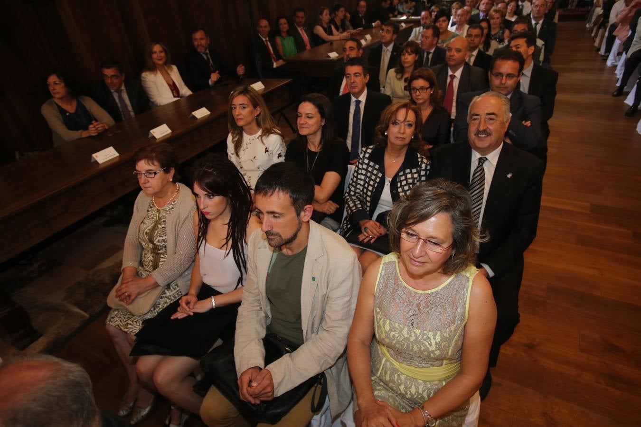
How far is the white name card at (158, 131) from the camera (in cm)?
327.8
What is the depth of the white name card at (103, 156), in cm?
283.4
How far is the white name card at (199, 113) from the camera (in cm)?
367.4
